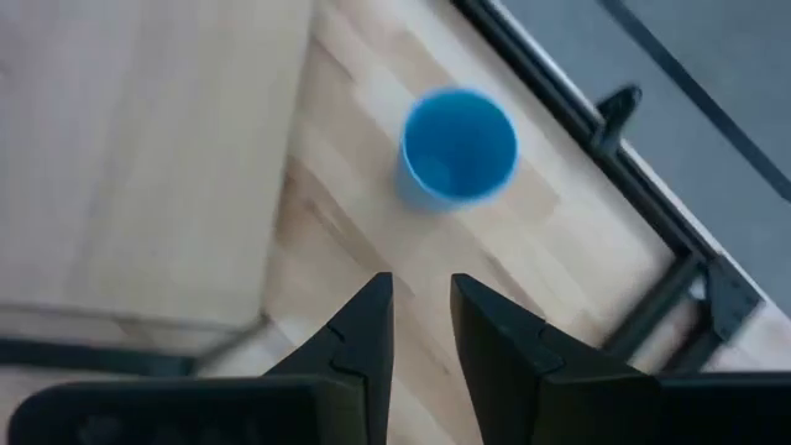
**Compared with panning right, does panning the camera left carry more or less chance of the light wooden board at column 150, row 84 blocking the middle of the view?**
more

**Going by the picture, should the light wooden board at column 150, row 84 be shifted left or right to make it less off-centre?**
right

